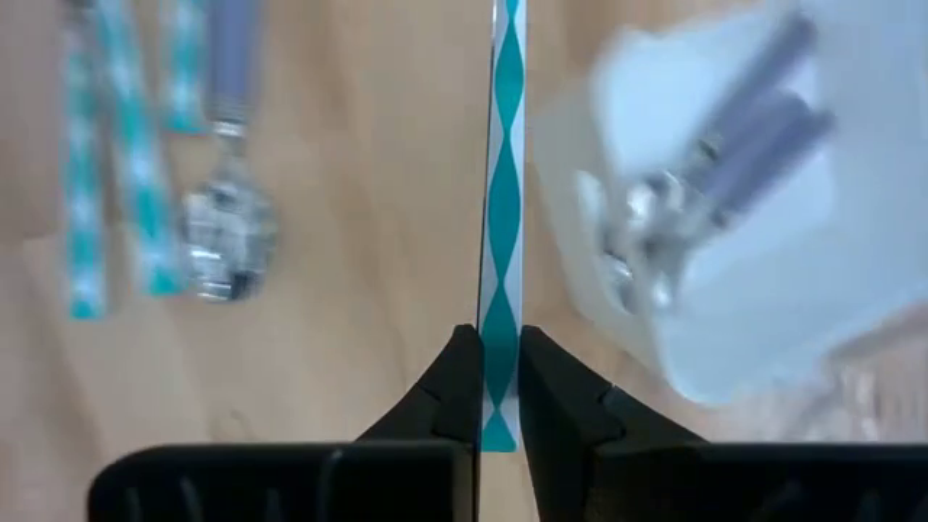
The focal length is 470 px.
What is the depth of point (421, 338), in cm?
22.9
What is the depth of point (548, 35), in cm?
22.4
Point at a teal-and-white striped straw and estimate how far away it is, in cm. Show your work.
Location: (176, 23)
Edge pixels: (161, 66), (205, 66)
Apparent size = 205 - 161 = 44 px
True size: about 1.7 cm
Distance = focal length * true size / apparent size = 470 * 1.7 / 44 = 18.2 cm
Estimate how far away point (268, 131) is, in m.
0.20
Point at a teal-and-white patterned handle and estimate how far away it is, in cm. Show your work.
Location: (139, 166)
Edge pixels: (116, 150), (158, 142)
Apparent size = sqrt((158 - 116)^2 + (150 - 142)^2) = 43 px
True size: about 1.6 cm
Distance = focal length * true size / apparent size = 470 * 1.6 / 43 = 17.5 cm
